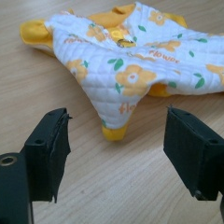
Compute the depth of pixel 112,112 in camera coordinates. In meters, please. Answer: 0.167 meters
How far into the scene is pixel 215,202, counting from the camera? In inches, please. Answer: 6.6 inches
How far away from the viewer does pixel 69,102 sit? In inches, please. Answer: 8.7 inches
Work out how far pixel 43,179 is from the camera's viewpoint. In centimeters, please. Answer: 7.1 centimeters
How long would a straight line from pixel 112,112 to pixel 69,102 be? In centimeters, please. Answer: 7.1 centimeters
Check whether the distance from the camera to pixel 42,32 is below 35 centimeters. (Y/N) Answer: Y
